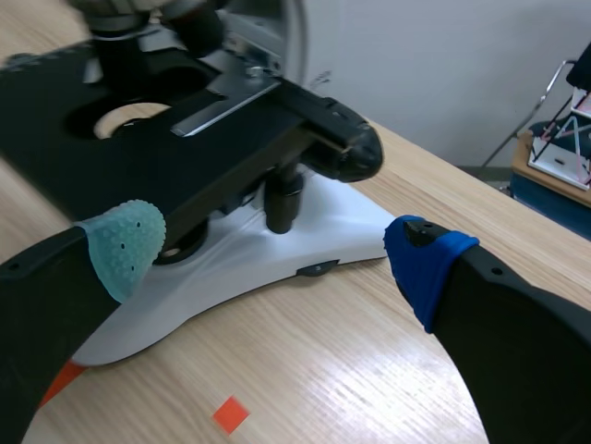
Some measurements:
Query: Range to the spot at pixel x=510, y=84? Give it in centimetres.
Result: 121.0cm
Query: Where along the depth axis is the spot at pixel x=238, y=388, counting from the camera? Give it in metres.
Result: 0.283m
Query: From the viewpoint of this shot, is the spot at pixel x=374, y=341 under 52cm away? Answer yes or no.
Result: yes
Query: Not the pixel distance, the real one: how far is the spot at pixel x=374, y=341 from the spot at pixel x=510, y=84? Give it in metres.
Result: 1.235m
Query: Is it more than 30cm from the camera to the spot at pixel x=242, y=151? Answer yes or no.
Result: no
